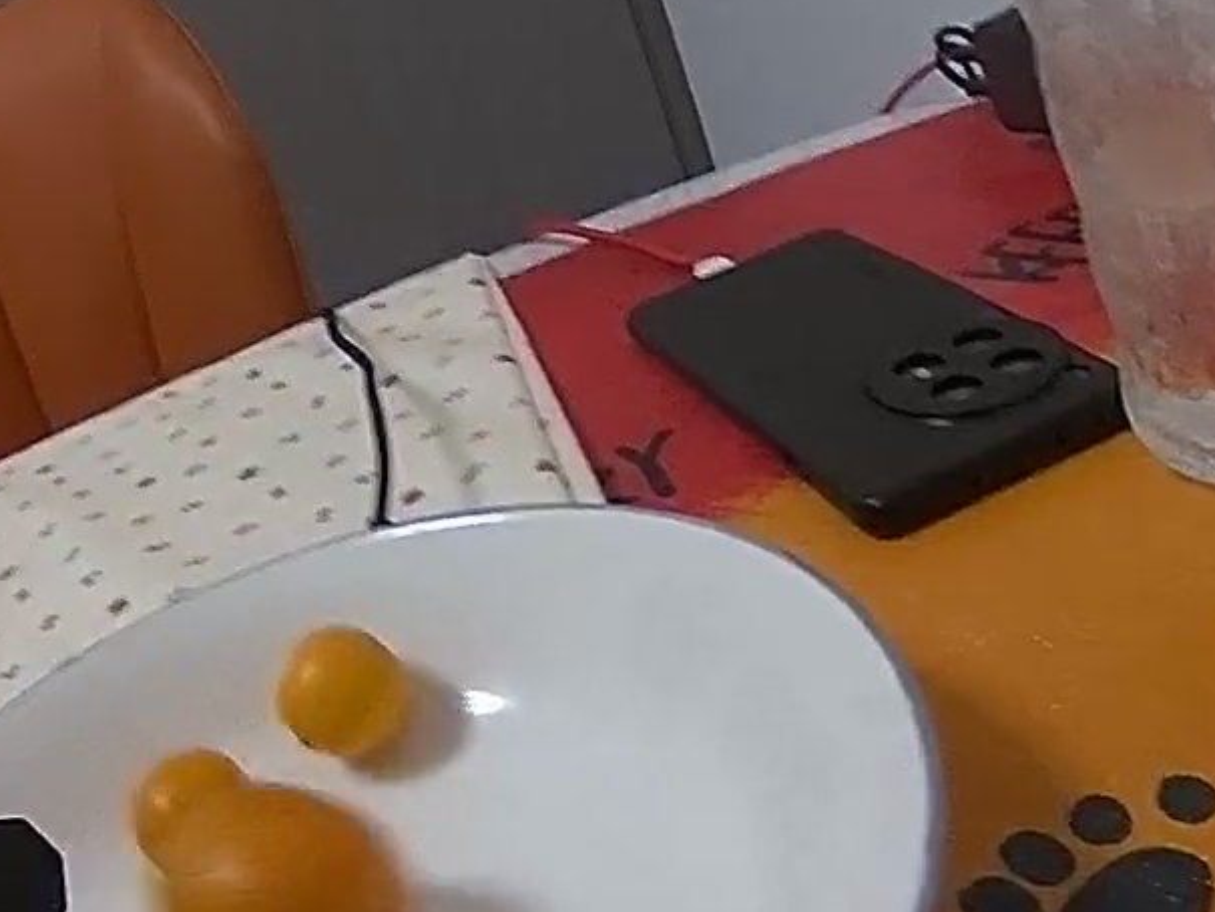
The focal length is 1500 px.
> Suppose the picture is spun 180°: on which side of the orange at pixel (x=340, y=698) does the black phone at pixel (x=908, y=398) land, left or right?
left
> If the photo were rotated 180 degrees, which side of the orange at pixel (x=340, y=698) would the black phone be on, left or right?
left
